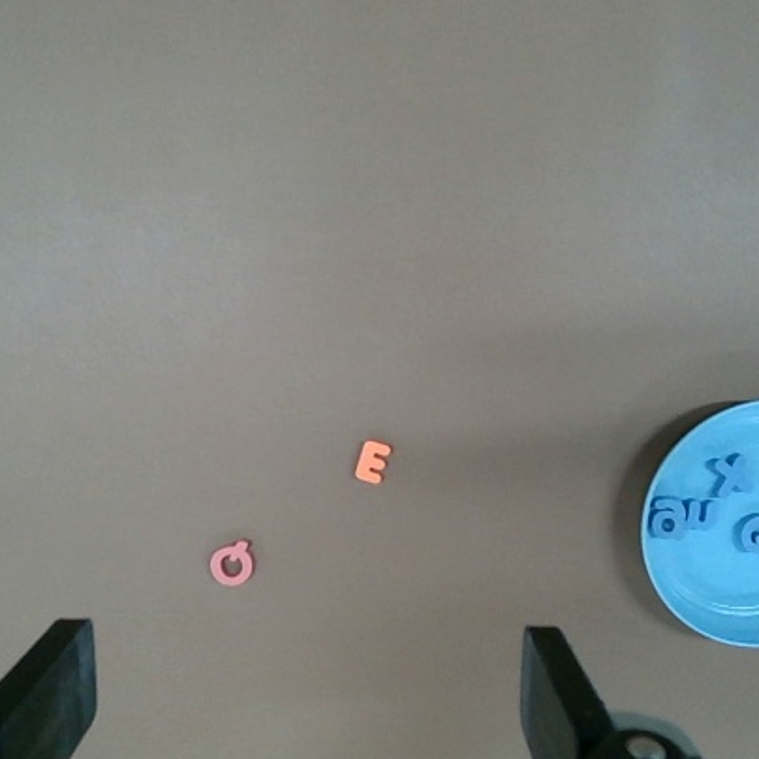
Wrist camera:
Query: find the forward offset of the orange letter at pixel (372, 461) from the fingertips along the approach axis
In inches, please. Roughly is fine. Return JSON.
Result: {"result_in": 16}
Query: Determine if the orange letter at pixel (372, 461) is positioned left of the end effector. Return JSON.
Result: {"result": false}
